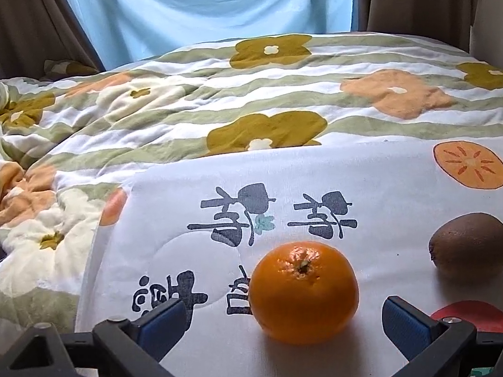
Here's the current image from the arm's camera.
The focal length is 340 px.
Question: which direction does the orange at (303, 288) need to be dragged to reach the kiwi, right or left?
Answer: right

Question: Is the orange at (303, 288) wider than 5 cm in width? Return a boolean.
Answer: True

